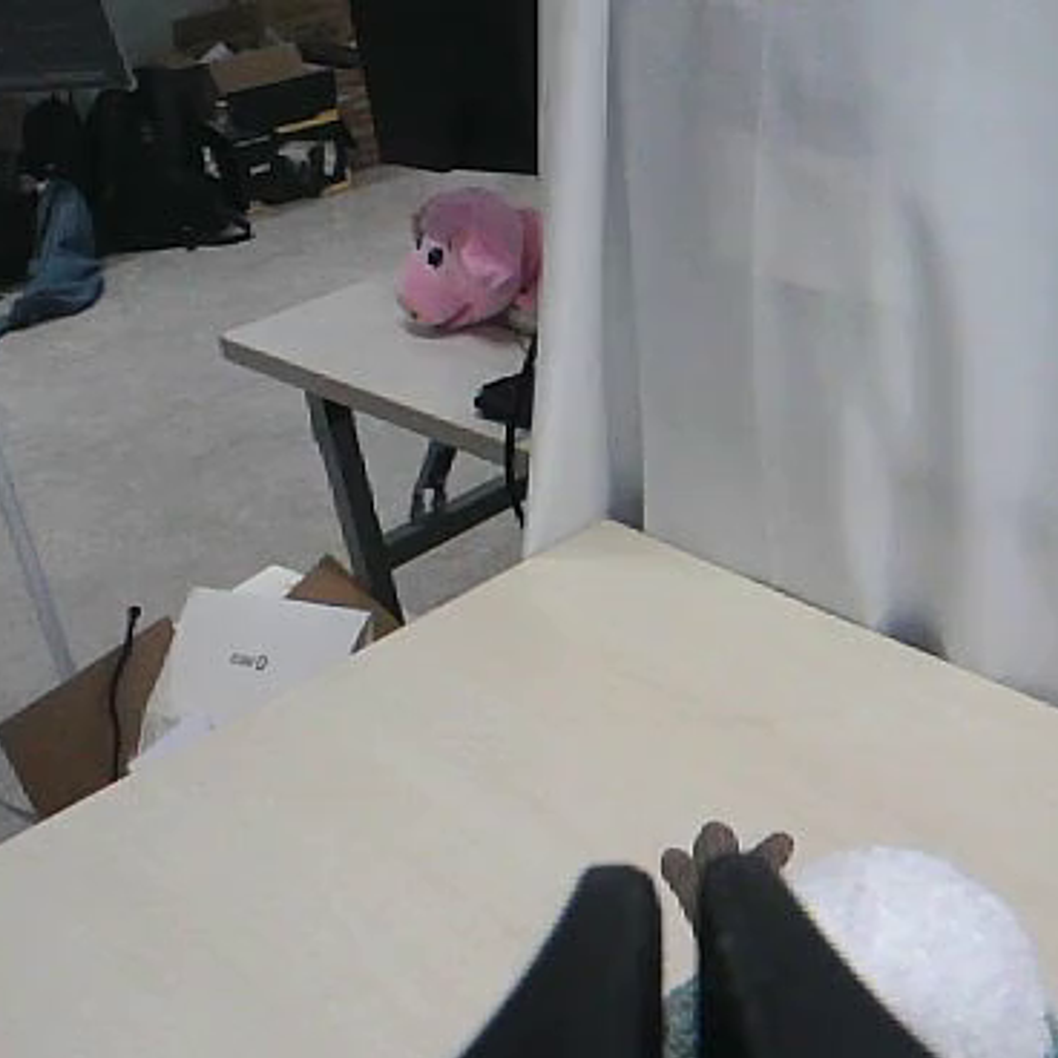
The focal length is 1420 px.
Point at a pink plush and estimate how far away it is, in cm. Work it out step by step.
Position in the image: (472, 265)
Endpoints: (460, 326), (487, 191)
Size in the image = sqrt((487 - 460)^2 + (326 - 191)^2) = 138 px
Actual size ≈ 11.9 cm
Distance from the camera = focal length * actual size / size in the image = 1420 * 11.9 / 138 = 122.4 cm
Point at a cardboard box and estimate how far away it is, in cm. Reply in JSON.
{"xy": [58, 740], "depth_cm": 139.1}
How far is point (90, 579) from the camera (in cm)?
233.2
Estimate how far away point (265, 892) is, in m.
0.715
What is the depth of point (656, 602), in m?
0.910
